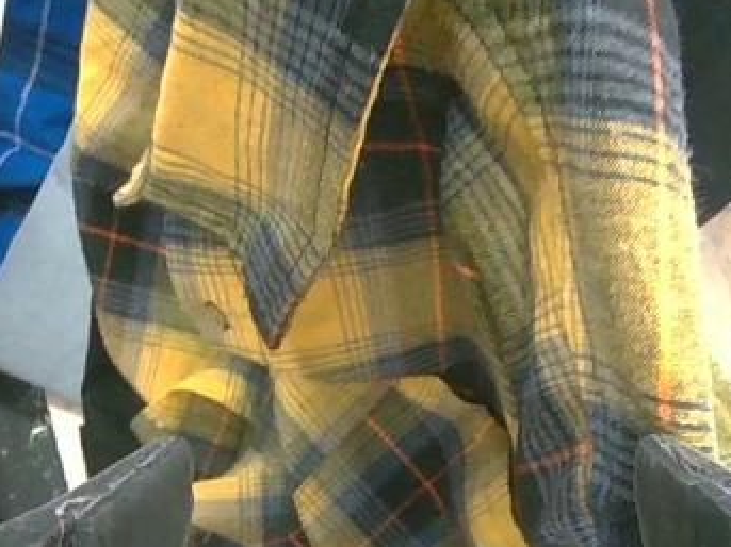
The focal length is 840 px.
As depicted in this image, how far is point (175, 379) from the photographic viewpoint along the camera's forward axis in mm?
426

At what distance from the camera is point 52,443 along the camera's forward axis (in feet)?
1.619

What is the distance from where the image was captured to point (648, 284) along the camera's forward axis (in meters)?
0.145

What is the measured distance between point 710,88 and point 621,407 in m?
0.424

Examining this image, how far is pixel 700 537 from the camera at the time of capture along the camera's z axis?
10.8 centimetres

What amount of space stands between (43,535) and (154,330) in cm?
33.7

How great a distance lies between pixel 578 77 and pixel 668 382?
0.184ft

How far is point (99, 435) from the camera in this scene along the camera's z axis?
46.8 centimetres

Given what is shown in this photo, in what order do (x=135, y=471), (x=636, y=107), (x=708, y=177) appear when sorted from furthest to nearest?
(x=708, y=177)
(x=636, y=107)
(x=135, y=471)

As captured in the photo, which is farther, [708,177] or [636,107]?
[708,177]

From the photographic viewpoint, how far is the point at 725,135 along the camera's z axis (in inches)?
20.49

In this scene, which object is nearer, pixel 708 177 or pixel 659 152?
pixel 659 152

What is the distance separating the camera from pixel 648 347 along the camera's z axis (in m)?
0.146

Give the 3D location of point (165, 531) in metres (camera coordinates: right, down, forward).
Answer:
(-0.031, 0.040, 0.129)

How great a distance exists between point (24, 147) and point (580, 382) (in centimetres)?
52.6

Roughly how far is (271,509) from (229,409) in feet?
0.201

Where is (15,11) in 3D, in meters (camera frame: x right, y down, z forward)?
(-0.222, -0.166, 0.565)

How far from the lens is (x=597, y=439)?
0.520 ft

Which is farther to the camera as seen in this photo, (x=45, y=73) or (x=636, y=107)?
(x=45, y=73)

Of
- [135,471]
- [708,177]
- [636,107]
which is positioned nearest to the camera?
[135,471]

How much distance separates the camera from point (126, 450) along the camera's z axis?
46.2 cm

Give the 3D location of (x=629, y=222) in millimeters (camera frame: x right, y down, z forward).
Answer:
(47, -9, 147)
